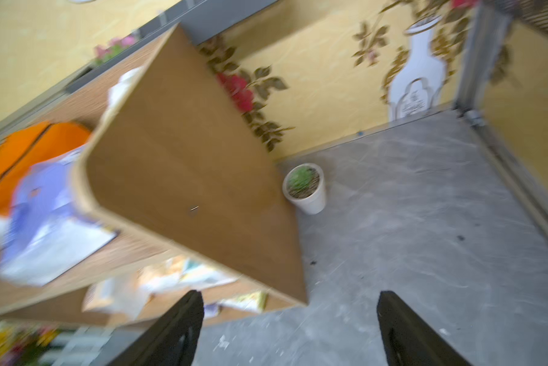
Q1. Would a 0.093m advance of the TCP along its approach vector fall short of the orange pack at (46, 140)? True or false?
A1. True.

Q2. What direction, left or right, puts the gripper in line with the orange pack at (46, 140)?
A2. It's left for the orange pack at (46, 140).

